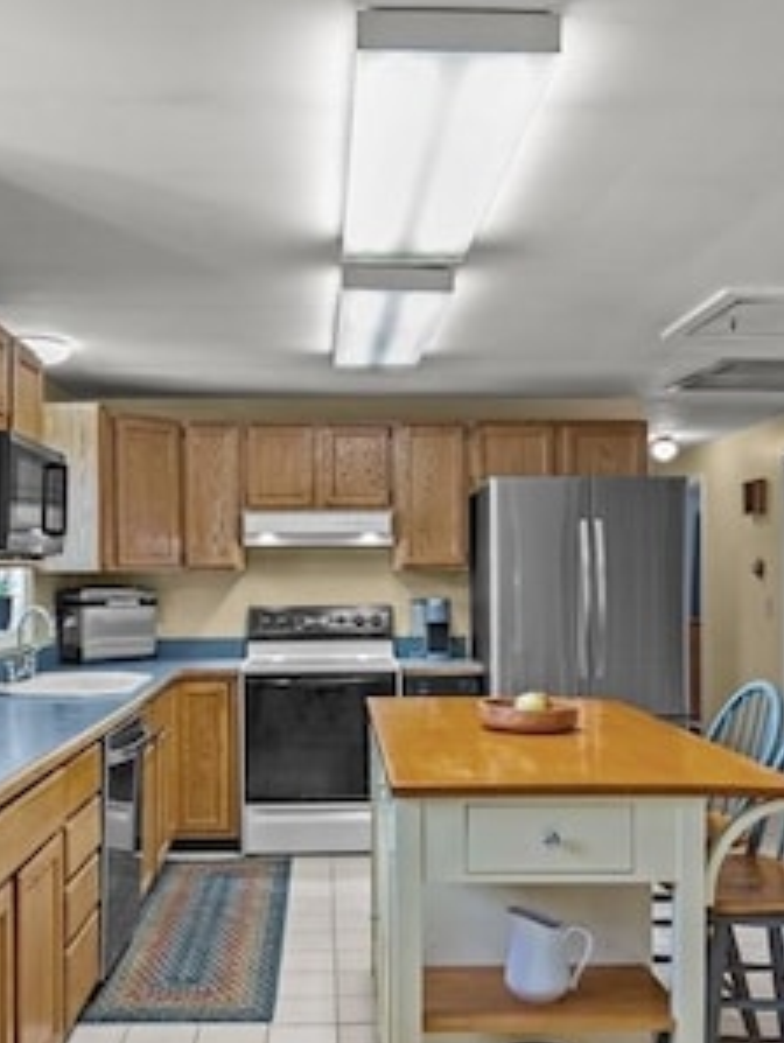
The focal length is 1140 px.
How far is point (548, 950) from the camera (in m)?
2.318
